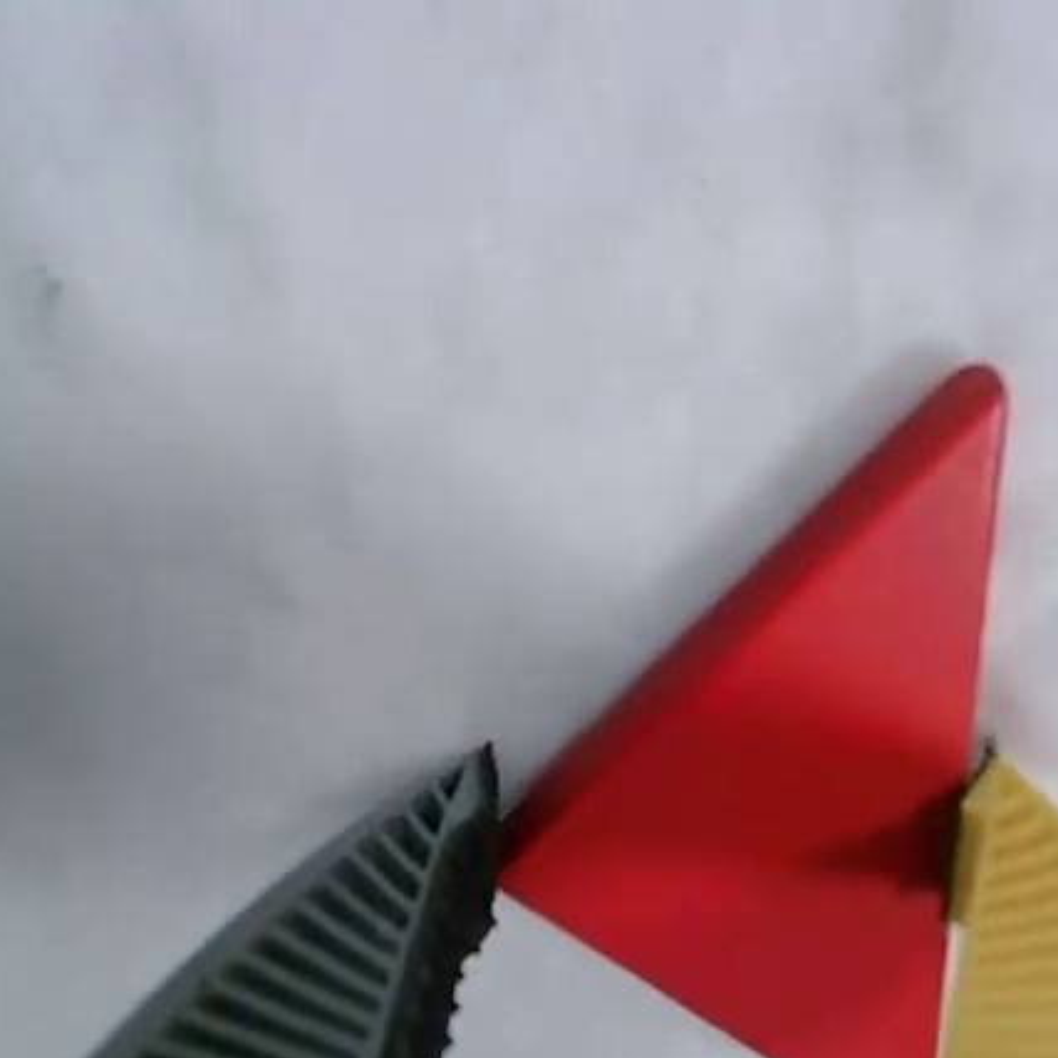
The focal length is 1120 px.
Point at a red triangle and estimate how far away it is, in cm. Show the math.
Location: (739, 836)
Endpoints: (607, 714), (967, 757)
Apparent span = √((967 − 607)² + (757 − 714)²) = 363 px
Physical span ≈ 3.6 cm
Distance = focal length × physical span ÷ apparent span = 1120 × 3.6 ÷ 363 = 11.1 cm
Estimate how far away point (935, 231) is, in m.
0.094
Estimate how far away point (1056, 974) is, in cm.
9.2
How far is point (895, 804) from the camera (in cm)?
11.3
